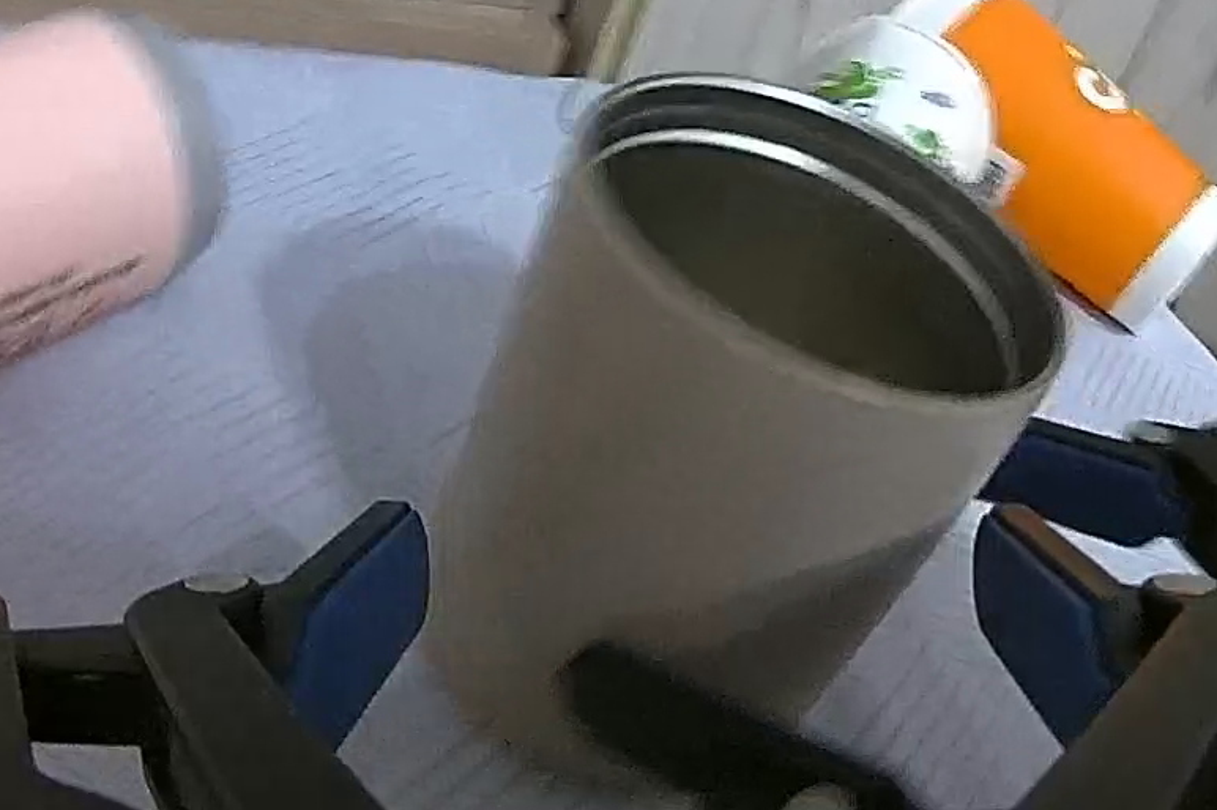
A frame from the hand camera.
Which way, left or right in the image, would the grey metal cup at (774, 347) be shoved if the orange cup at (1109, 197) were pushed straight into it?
left
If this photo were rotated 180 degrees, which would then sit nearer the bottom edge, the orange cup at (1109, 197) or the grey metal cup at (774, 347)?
the orange cup
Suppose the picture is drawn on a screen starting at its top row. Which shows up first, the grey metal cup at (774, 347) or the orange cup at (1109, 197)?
the orange cup
